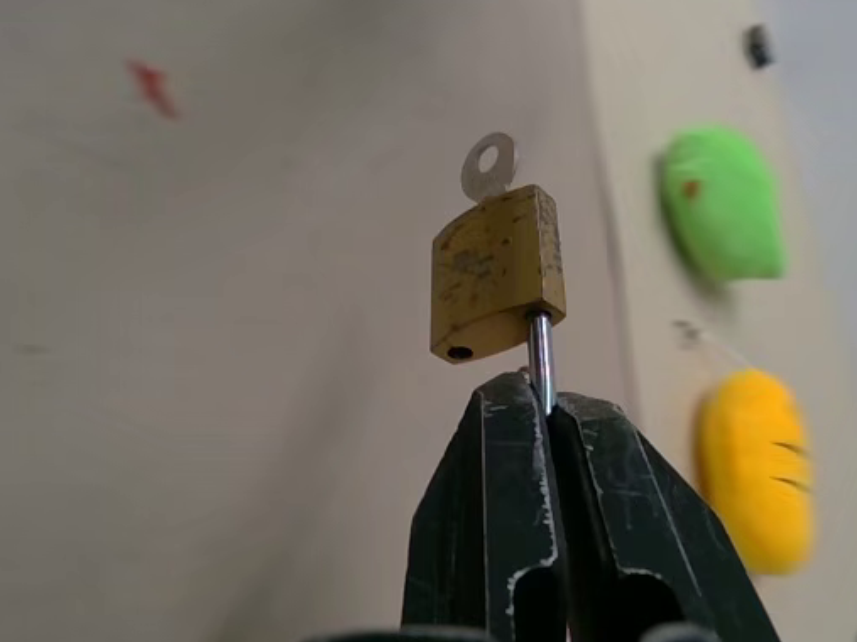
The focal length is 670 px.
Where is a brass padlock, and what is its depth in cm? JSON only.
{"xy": [496, 257], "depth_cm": 11.1}
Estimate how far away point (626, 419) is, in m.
0.08
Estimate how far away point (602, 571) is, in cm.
6.3
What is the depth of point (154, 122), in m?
0.14
